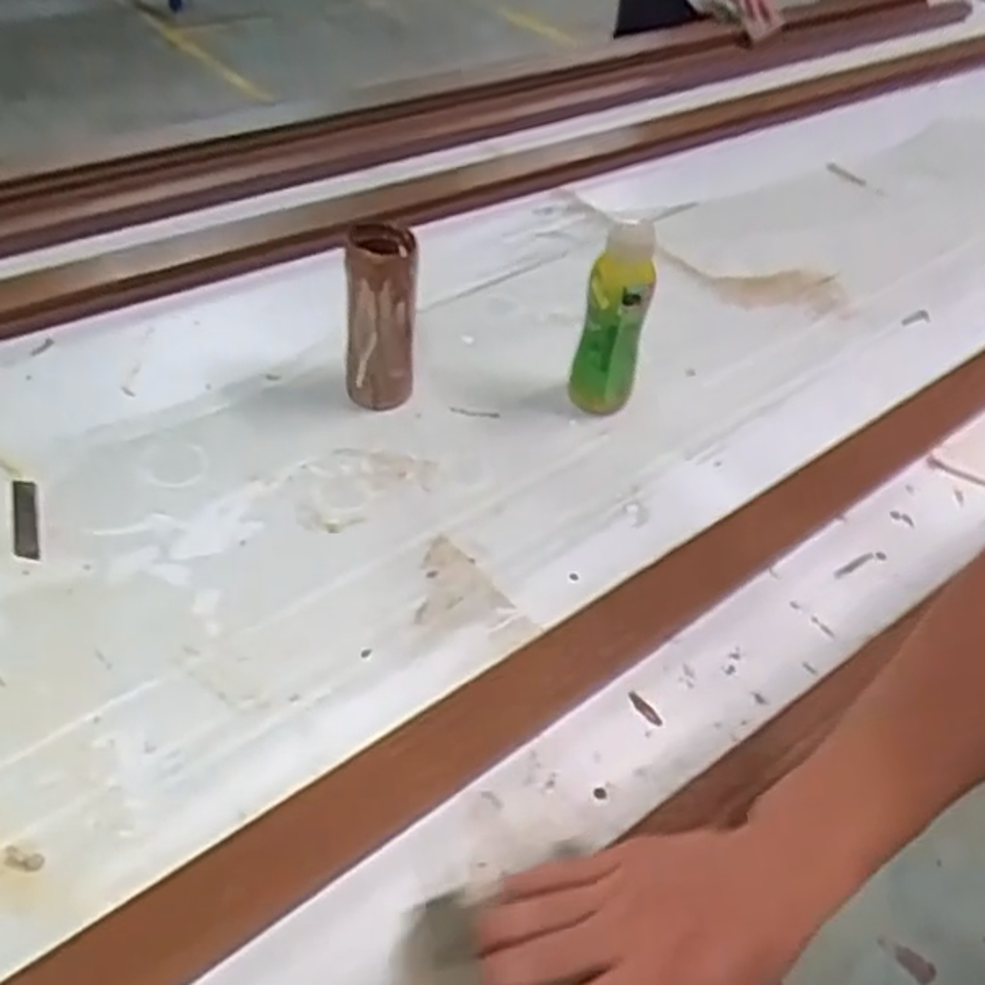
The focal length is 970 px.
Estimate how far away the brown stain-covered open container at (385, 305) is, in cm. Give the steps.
Edges: (379, 222), (379, 411)
Real size ≈ 16.5 cm
Size in the image = 411 - 222 = 189 px
Distance = focal length * real size / size in the image = 970 * 16.5 / 189 = 84.7 cm
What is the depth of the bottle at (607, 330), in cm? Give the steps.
Edges: (635, 220), (591, 414)
Real size ≈ 17.7 cm
Size in the image = sqrt((635 - 591)^2 + (414 - 220)^2) = 199 px
Distance = focal length * real size / size in the image = 970 * 17.7 / 199 = 86.3 cm
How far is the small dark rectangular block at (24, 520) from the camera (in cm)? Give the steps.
Edges: (24, 480), (27, 559)
Real size ≈ 6.0 cm
Size in the image = sqrt((27 - 24)^2 + (559 - 480)^2) = 79 px
Distance = focal length * real size / size in the image = 970 * 6.0 / 79 = 73.7 cm
